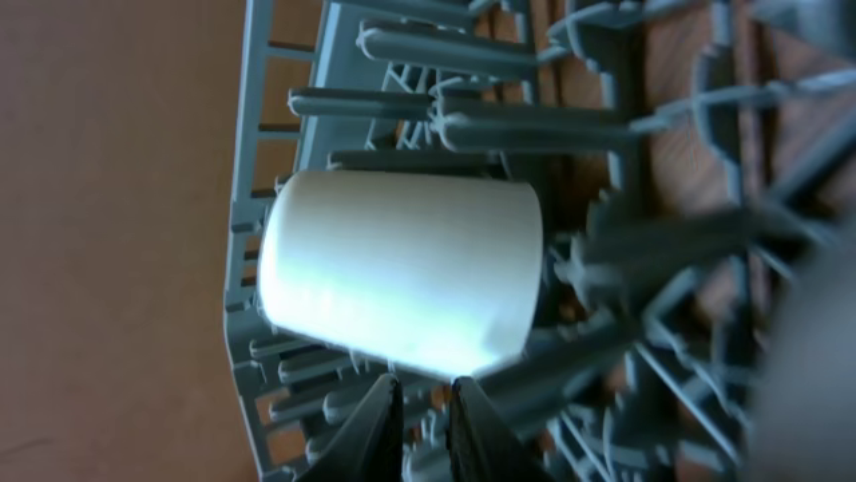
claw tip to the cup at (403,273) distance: 48 mm
